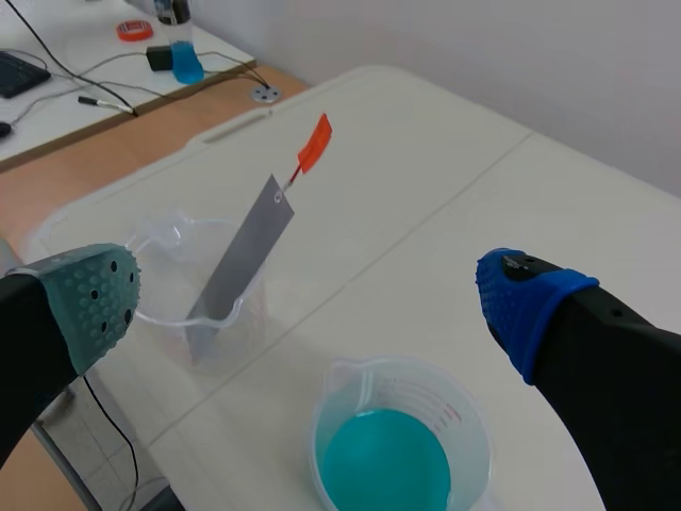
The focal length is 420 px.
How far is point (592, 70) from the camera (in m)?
0.564
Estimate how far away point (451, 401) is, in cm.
24.6
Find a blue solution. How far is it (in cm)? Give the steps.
Position in the image: (383, 468)
Endpoints: (322, 459), (447, 459)
Size in the image = 447 − 322 = 125 px
Actual size ≈ 8.1 cm
Distance from the camera = focal length × actual size ÷ size in the image = 420 × 8.1 ÷ 125 = 27.2 cm
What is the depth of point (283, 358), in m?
0.336
